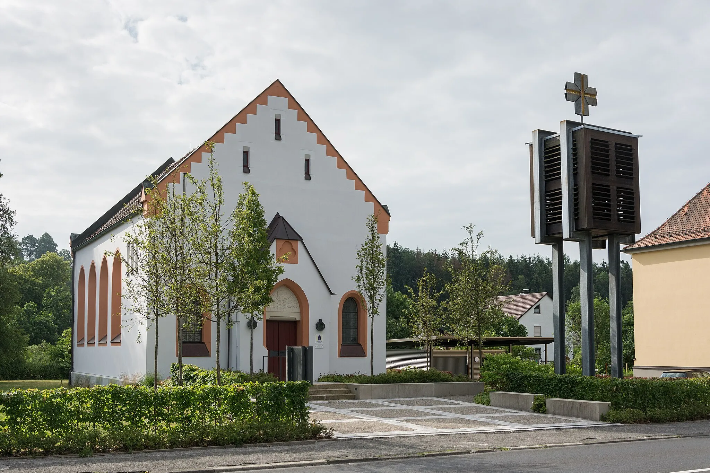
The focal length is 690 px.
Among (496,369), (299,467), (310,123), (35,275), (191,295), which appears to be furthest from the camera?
(35,275)

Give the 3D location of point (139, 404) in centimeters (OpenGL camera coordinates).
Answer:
(-405, -317, -1309)

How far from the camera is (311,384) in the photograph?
15398 mm

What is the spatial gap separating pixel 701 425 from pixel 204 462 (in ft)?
41.1

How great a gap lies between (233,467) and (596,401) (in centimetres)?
1103

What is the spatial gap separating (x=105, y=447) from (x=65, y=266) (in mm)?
72158

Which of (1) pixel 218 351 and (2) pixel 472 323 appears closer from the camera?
(1) pixel 218 351

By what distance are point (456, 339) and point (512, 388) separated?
1252 centimetres

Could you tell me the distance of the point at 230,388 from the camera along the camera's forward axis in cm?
1400

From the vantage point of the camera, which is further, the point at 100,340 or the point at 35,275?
the point at 35,275

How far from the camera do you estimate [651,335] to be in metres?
32.5

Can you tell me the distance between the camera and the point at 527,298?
3029 inches

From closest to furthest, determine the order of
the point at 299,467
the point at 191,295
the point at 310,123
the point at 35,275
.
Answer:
the point at 299,467 < the point at 191,295 < the point at 310,123 < the point at 35,275

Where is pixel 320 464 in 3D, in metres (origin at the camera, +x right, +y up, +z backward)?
(-0.58, -3.81, -11.59)

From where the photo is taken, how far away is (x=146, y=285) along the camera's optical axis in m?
18.4

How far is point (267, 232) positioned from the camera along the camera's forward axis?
26.3 meters

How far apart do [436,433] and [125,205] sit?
21.5 metres

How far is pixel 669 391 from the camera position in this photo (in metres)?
18.5

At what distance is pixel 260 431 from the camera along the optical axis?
45.3ft

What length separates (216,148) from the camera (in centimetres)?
2791

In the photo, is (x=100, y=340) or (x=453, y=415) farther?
(x=100, y=340)

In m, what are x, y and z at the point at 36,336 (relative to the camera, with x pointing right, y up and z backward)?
(-29.78, -9.40, -65.00)

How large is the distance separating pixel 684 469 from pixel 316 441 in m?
6.73
